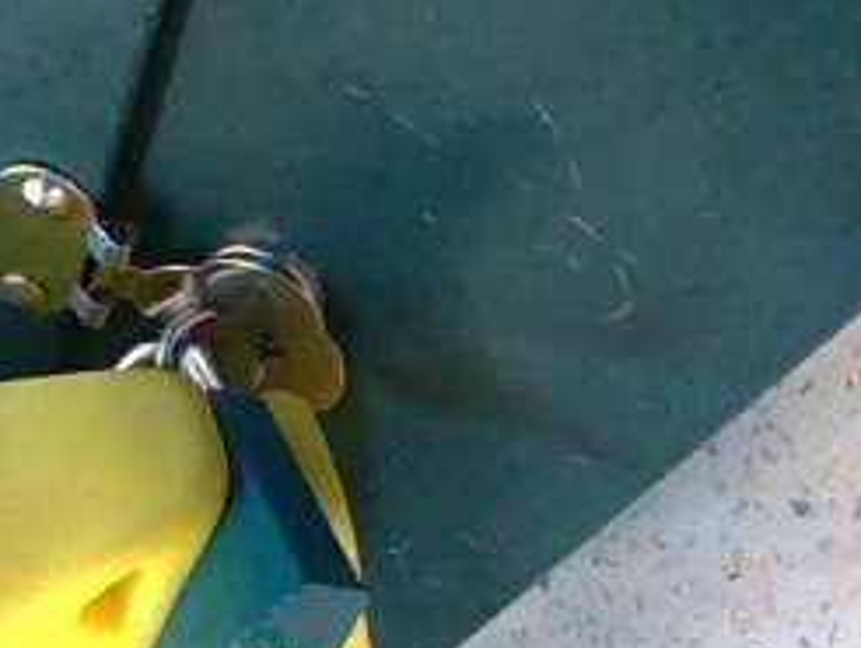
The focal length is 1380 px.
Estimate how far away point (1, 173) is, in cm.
13.1
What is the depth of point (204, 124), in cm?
12.2
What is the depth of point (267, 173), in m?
0.123
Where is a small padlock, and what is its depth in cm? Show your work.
Position in the image: (271, 600)
Endpoints: (190, 581), (358, 617)
Apparent span = √((358 - 190)² + (617 - 581)²) = 172 px
Actual span ≈ 1.5 cm
Depth = focal length × actual span / apparent span = 1380 × 1.5 / 172 = 12.0 cm
